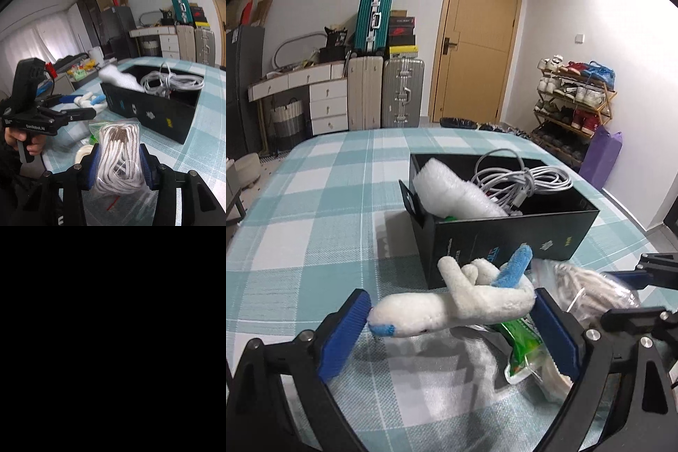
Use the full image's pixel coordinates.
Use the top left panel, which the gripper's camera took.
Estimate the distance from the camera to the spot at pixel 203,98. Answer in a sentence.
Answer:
From where the picture was taken, the spot at pixel 203,98 is about 19.2 centimeters away.
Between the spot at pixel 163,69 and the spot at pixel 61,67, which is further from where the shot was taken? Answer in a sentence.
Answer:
Comparing how far the spot at pixel 61,67 and the spot at pixel 163,69 are from the camera, the farther is the spot at pixel 61,67.
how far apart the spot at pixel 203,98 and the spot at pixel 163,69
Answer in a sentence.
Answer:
A string stretched from the spot at pixel 203,98 to the spot at pixel 163,69 would measure 13.0 centimeters.
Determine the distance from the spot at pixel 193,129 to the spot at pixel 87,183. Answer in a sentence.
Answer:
From the spot at pixel 193,129 to the spot at pixel 87,183 it is 18.4 centimeters.
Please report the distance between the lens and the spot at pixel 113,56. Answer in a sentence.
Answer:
The depth of the spot at pixel 113,56 is 250.8 centimeters.
